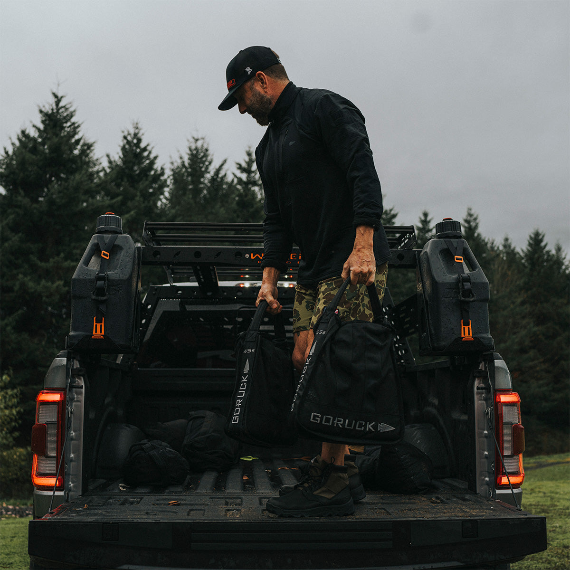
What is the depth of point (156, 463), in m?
3.164
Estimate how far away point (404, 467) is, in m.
3.012
